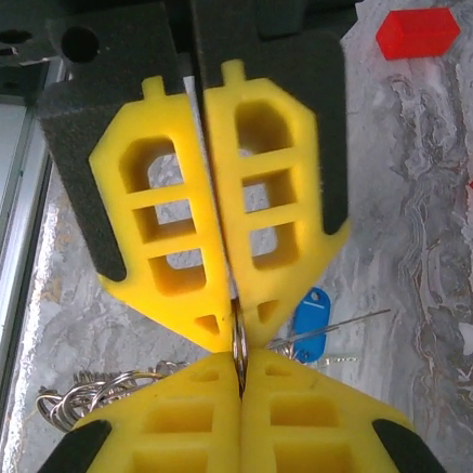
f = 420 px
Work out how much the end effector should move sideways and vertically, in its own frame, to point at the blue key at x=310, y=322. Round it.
2 inches right, then 4 inches down

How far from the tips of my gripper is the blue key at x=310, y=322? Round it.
roughly 7 inches

